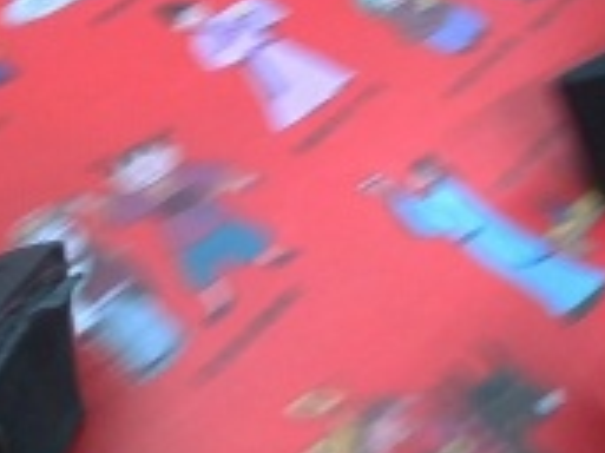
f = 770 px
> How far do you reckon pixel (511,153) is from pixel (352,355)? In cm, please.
approx. 6.0 cm
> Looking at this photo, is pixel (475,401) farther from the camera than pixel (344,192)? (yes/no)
no
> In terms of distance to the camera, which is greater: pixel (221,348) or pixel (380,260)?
pixel (380,260)
